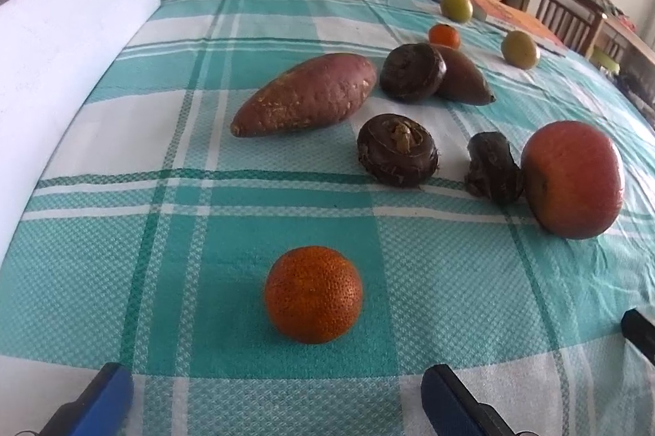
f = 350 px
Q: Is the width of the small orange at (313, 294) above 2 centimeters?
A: yes
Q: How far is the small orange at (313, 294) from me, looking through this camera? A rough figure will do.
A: roughly 10 centimeters
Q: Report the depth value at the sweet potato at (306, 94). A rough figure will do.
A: roughly 16 centimeters
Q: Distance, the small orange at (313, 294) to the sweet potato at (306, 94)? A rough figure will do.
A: roughly 11 centimeters
